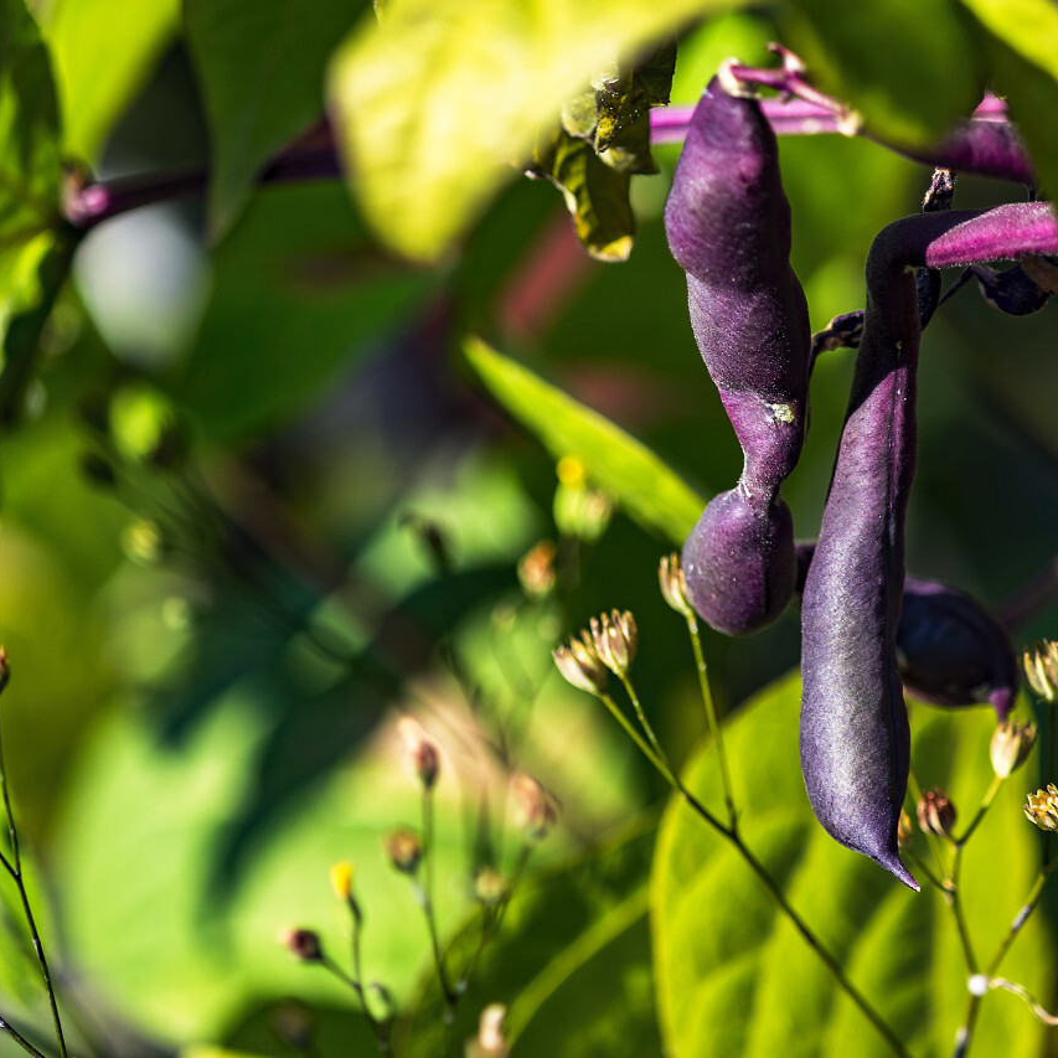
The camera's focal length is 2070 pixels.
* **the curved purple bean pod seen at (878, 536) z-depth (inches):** 10.4
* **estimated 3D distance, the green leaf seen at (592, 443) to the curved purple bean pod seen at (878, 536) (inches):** 4.3
